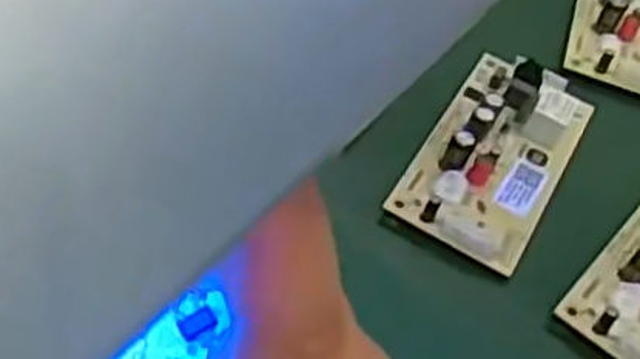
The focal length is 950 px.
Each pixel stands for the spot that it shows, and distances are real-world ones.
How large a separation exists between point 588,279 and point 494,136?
0.250ft

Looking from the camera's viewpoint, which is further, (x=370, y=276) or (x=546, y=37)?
(x=546, y=37)

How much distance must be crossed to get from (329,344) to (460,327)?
0.760ft

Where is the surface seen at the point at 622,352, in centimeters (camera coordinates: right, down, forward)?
(10.8, 6.2, 35.1)

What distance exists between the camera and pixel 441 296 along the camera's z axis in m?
0.375

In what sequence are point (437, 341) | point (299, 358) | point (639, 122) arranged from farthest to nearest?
point (639, 122) → point (437, 341) → point (299, 358)

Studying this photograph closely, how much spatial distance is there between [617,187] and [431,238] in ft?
0.295

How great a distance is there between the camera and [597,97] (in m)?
0.448

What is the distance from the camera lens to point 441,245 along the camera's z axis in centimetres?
37.9

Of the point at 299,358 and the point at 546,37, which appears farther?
the point at 546,37

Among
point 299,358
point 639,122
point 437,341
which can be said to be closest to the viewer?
point 299,358

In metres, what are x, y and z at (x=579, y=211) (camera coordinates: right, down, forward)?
(0.105, 0.013, 0.398)

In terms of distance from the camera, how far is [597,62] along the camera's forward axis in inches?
17.97

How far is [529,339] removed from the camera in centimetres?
36.4

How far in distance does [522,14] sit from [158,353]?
1.155 ft

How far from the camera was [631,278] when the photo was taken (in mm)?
372

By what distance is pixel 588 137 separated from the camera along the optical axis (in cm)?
43.2

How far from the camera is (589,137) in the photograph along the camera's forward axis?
17.01 inches

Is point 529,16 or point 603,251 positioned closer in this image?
point 603,251

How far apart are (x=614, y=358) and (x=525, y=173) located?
3.52 inches

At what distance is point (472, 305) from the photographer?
372 millimetres

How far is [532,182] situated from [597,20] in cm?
11.7

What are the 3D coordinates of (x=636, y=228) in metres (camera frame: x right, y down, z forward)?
(0.127, 0.020, 0.396)
